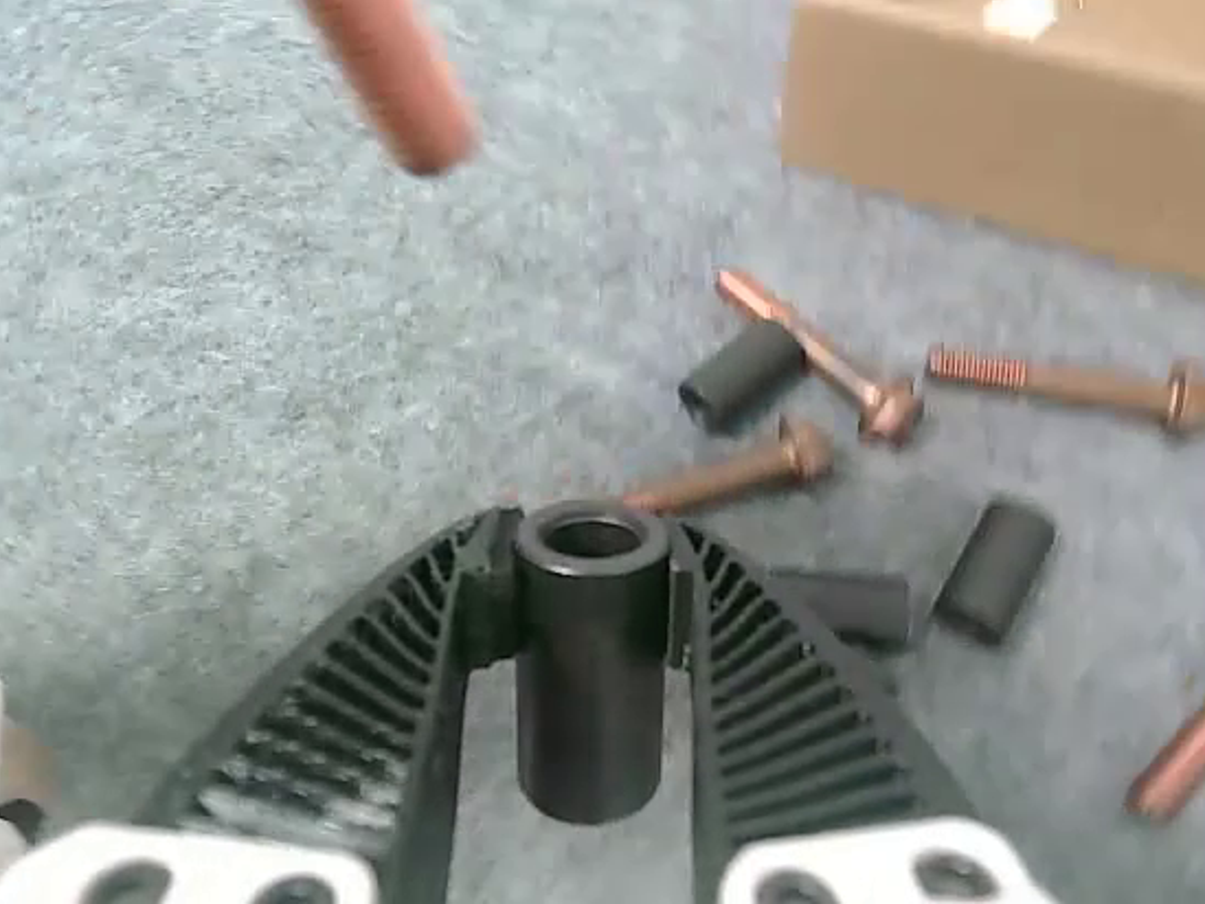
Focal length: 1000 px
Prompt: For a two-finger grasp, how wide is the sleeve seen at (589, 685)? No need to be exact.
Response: Approximately 2 centimetres.

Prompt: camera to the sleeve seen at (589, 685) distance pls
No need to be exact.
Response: Approximately 12 centimetres.

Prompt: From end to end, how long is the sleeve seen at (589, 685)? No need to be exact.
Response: Approximately 4 centimetres.

